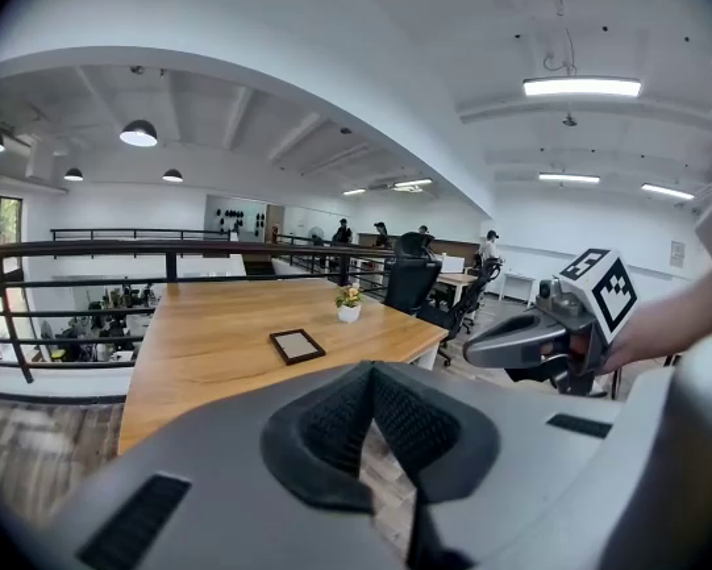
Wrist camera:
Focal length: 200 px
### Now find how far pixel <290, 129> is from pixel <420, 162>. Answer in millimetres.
About 3397 millimetres.

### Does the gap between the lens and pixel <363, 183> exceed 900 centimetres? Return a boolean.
False

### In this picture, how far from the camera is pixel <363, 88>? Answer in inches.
About 53.3 inches.

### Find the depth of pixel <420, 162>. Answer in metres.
About 2.150 metres.

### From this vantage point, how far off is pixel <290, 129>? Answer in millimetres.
About 3637 millimetres.

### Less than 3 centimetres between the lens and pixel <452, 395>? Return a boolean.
False

